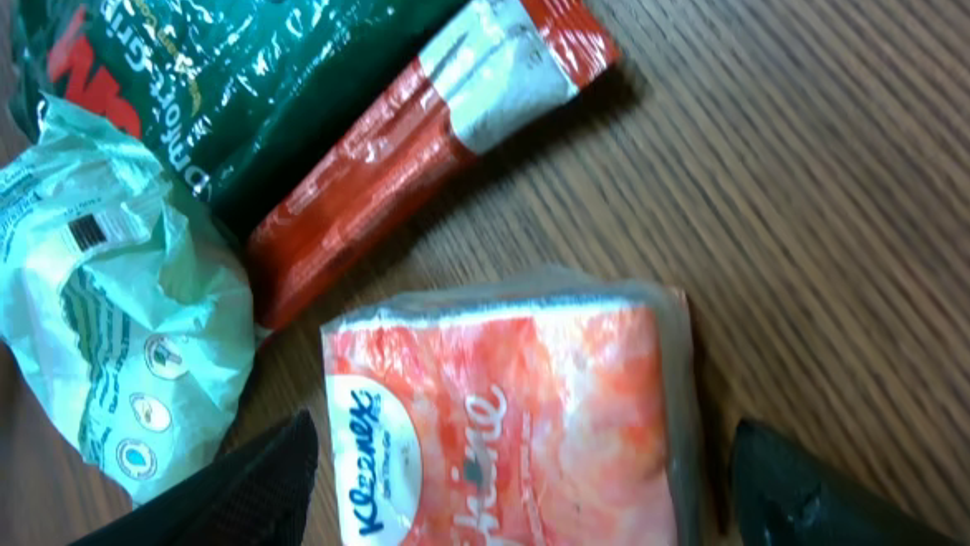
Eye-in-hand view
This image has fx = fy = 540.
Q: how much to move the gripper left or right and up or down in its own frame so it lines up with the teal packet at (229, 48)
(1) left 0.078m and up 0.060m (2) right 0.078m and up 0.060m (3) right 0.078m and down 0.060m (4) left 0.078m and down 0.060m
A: (1) left 0.078m and up 0.060m
